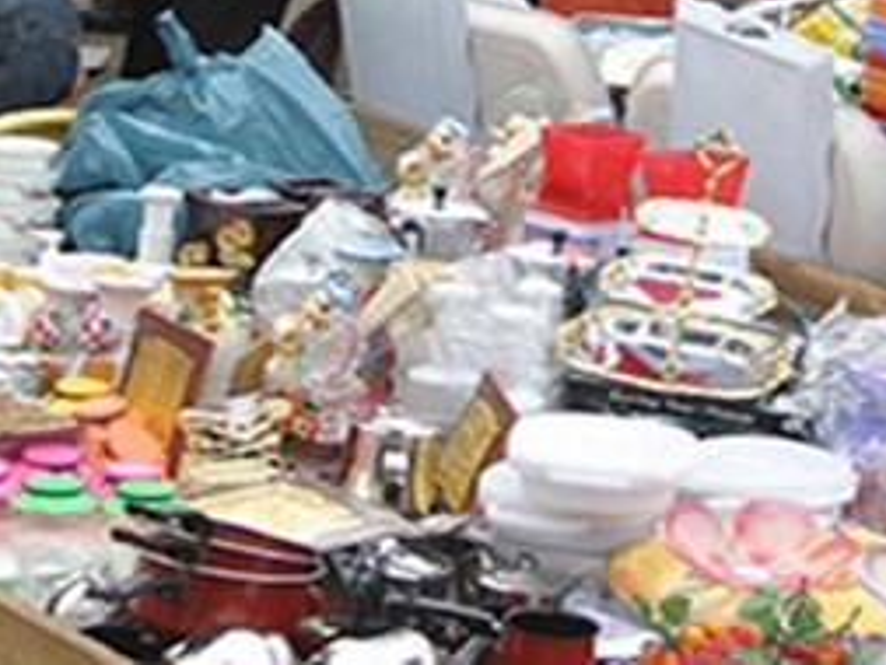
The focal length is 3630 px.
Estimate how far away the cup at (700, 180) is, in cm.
458.2
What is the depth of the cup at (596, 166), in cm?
462.9
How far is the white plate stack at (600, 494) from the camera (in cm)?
378.7
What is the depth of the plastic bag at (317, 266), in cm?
453.1
